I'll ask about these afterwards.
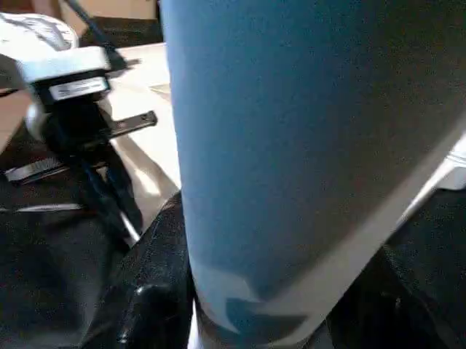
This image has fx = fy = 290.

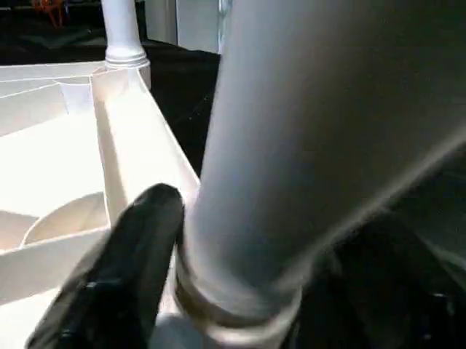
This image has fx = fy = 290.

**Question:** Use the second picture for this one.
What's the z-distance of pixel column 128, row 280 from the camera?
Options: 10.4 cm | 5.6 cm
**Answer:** 5.6 cm

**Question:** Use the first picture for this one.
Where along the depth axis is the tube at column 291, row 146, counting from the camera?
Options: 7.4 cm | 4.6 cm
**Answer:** 4.6 cm

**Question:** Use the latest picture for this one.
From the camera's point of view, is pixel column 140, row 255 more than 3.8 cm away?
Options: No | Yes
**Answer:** Yes

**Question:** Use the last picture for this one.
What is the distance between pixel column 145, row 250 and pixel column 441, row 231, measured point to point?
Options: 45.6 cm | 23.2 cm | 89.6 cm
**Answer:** 23.2 cm

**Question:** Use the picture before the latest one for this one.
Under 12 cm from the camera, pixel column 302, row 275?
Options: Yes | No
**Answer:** Yes

